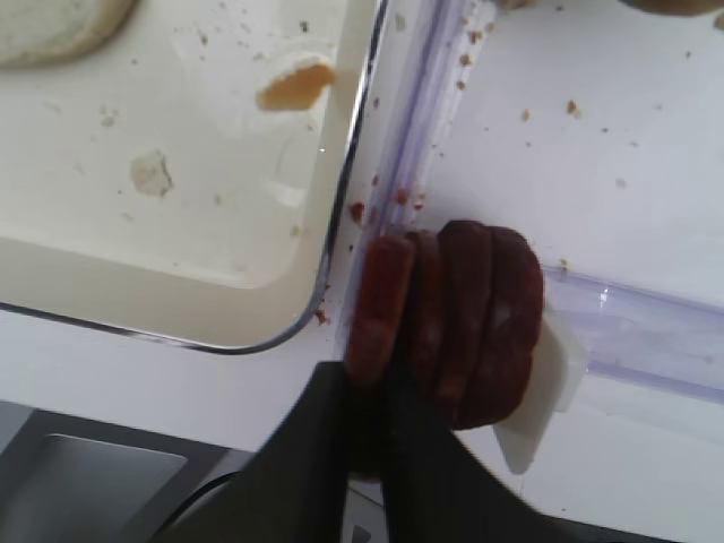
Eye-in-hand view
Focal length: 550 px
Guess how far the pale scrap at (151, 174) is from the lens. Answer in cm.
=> 17.1 cm, roughly.
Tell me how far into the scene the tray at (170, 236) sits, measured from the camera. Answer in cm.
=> Roughly 18.0 cm from the viewpoint.
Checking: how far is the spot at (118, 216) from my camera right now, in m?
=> That's 0.177 m.
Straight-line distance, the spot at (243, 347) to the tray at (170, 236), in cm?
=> Straight line: 4.5 cm.
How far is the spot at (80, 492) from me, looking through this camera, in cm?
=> 41.6 cm, roughly.
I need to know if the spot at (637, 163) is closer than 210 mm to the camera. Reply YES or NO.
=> YES
